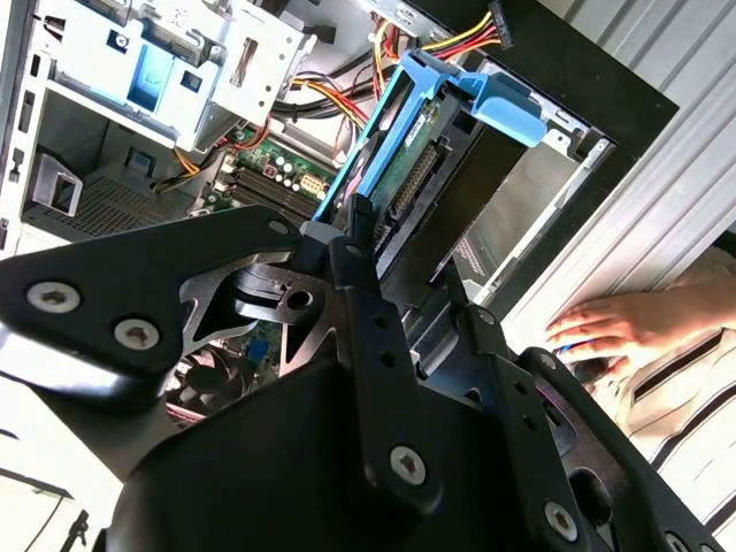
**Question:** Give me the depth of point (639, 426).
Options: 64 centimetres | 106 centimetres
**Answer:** 64 centimetres

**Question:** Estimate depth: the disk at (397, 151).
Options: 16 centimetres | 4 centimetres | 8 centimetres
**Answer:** 16 centimetres

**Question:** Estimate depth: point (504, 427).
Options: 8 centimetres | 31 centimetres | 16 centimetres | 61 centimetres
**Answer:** 8 centimetres

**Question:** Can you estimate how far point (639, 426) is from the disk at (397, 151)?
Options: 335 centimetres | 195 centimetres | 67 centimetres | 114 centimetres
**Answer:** 67 centimetres

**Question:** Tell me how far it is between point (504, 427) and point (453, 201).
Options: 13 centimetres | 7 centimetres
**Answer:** 7 centimetres

